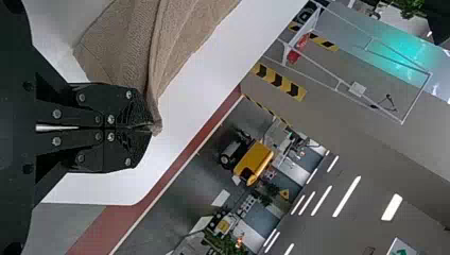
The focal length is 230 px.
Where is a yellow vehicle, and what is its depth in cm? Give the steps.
Position in the image: (245, 156)
Opposite edges: (234, 173), (258, 141)
Size in the image = sqrt((258 - 234)^2 + (173 - 141)^2) = 40 px
Real size ≈ 72.4 cm
Distance = focal length * real size / size in the image = 230 * 72.4 / 40 = 416.3 cm
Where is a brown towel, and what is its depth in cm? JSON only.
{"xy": [139, 43], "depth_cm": 27.2}
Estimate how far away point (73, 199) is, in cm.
38.8
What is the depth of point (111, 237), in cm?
254.0
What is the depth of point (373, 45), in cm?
225.8
